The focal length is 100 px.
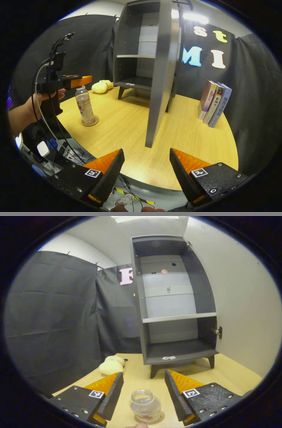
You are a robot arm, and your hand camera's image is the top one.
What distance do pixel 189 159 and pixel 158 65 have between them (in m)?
0.137

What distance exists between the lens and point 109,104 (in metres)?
0.550

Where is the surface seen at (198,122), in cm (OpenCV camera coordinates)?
(30.9, 10.3, 43.1)

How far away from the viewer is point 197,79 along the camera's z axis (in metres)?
0.813

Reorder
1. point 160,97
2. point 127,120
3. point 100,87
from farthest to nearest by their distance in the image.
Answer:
1. point 100,87
2. point 127,120
3. point 160,97

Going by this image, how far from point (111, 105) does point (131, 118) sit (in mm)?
177

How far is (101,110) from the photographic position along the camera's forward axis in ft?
1.627

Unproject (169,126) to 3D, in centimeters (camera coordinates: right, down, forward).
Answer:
(12.9, 10.9, 41.0)

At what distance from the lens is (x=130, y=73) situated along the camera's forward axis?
68.5cm

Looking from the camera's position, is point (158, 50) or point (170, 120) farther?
point (170, 120)

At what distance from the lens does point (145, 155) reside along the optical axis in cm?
28.0

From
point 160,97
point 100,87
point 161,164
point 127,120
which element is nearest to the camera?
point 160,97

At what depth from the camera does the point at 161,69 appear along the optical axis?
0.319 ft

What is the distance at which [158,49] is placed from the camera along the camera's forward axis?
8.6 centimetres

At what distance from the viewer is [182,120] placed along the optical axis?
0.452m

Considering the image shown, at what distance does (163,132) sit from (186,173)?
0.320 m

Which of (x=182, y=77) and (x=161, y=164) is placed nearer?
(x=161, y=164)

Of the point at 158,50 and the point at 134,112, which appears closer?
the point at 158,50

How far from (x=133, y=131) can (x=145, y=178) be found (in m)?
0.221

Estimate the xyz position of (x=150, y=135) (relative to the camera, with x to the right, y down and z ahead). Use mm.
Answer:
(16, 58, 157)

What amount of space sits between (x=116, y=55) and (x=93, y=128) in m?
0.505

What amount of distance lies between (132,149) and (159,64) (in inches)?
12.19

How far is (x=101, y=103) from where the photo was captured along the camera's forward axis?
0.562m
